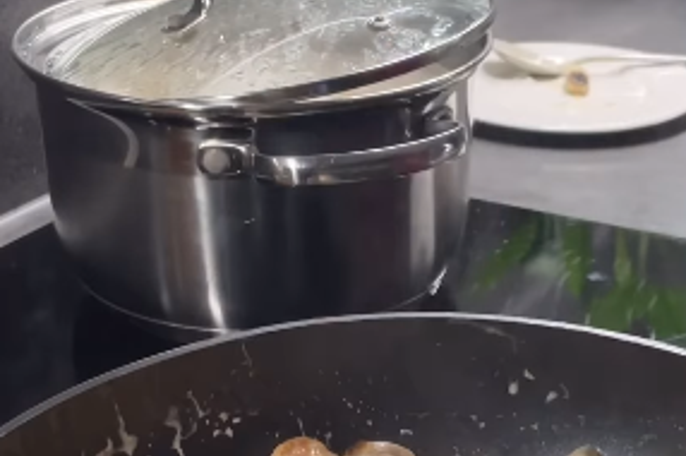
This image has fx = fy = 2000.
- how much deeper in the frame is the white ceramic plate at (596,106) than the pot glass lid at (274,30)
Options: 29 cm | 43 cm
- 29 cm
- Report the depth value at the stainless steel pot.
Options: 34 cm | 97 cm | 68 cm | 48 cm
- 97 cm
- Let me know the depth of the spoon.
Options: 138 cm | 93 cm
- 138 cm
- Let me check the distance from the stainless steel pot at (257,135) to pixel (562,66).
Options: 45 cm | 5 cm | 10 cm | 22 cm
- 45 cm
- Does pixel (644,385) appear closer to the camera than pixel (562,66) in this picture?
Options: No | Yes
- Yes
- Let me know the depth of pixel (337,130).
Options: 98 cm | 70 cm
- 98 cm
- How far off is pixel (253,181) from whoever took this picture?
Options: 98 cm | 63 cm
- 98 cm
